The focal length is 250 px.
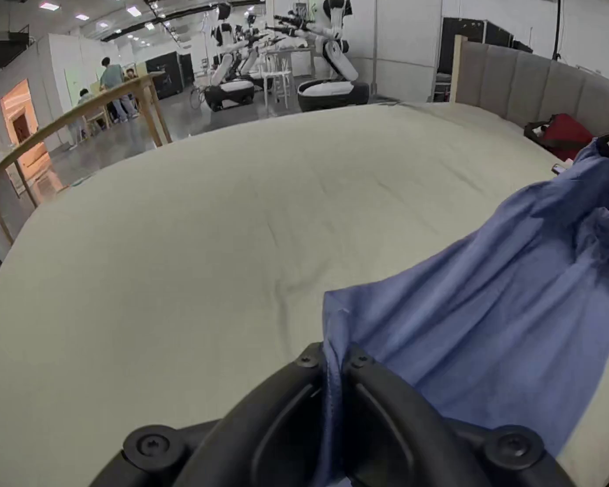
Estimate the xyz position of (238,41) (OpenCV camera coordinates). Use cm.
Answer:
(-95.7, -263.7, 252.6)

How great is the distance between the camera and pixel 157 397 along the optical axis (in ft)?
0.60

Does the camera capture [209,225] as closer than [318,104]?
Yes

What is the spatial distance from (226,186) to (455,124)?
783 millimetres

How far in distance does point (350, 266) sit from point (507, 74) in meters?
1.15

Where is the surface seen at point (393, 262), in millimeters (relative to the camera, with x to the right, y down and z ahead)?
(103, 23, 279)

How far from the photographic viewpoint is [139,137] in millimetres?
3010

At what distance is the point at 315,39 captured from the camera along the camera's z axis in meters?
1.84

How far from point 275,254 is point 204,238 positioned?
0.384ft

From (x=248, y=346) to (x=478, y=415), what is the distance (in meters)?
0.20

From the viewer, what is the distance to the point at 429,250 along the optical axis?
0.938 feet

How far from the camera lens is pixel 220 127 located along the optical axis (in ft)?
8.19

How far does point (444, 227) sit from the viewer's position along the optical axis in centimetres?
31.4

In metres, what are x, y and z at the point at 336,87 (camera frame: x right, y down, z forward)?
(0.278, -1.486, 2.058)

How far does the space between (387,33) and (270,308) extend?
11.265ft

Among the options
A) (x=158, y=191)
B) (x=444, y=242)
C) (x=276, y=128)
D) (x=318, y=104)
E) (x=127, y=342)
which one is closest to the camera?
(x=127, y=342)

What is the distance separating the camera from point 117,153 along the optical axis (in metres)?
2.67

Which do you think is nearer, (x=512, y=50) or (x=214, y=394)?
(x=214, y=394)

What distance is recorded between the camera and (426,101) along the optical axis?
2.28 meters

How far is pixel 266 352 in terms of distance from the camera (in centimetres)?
21.6

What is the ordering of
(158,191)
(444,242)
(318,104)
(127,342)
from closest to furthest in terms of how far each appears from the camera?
(127,342)
(444,242)
(158,191)
(318,104)

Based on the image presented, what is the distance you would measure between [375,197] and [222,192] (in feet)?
0.89

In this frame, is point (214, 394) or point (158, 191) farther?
point (158, 191)
